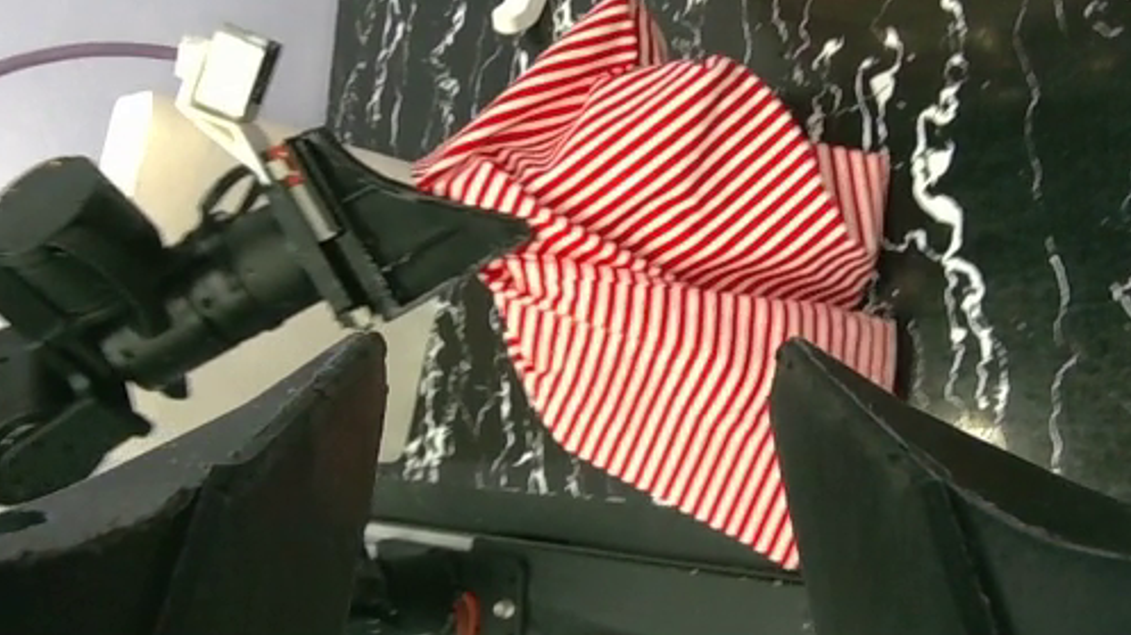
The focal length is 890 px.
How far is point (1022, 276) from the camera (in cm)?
46.1
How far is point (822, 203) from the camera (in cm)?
47.6
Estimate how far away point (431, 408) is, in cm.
79.5
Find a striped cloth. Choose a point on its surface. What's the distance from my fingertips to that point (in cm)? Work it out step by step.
Where the fingertips would meet: at (569, 358), depth ~ 14.9 cm
Striped cloth: at (704, 237), depth ~ 46.4 cm
Forward = object depth - fingertip depth = 46.4 - 14.9 = 31.5 cm
Right of the fingertips ~ 6.6 cm
Down from the fingertips ~ -2.1 cm
Distance = sqrt(forward**2 + right**2 + down**2) = sqrt(31.5**2 + 6.6**2 + (-2.1)**2) = 32.3 cm
